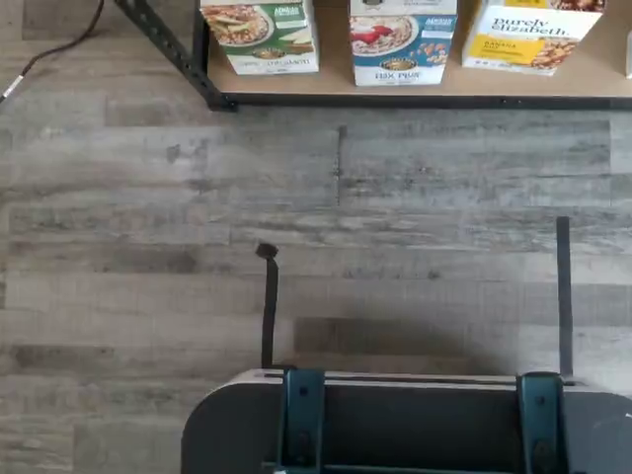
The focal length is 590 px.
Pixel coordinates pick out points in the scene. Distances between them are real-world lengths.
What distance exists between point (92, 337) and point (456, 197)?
64.7 cm

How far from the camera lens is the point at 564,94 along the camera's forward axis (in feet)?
2.880

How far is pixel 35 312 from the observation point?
1.019 m

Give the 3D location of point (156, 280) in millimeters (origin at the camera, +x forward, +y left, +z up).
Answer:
(1000, 282, -55)

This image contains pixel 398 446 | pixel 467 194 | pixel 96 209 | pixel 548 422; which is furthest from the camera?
pixel 96 209

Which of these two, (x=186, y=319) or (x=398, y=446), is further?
(x=186, y=319)

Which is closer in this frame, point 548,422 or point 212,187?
point 548,422

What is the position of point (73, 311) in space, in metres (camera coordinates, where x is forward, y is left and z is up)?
(1.013, 0.424, -0.108)

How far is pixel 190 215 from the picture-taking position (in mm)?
999

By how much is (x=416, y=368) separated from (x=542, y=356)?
0.195 metres

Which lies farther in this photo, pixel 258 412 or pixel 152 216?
pixel 152 216

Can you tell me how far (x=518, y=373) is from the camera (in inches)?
36.59

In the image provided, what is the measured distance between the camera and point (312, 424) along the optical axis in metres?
0.605

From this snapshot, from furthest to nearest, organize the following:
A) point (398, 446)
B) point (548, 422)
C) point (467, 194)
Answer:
point (467, 194), point (398, 446), point (548, 422)

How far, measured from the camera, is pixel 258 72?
902 mm

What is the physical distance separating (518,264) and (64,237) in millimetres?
754

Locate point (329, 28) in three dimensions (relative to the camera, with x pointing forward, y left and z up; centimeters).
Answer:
(91.1, -0.7, 33.4)

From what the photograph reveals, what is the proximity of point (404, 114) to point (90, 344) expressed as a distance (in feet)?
2.126

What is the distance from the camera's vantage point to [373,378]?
2.244 feet

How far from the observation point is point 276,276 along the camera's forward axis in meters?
0.979

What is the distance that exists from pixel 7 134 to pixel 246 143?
16.73 inches

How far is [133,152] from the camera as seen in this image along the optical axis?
40.03 inches

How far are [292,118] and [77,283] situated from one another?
1.507 ft
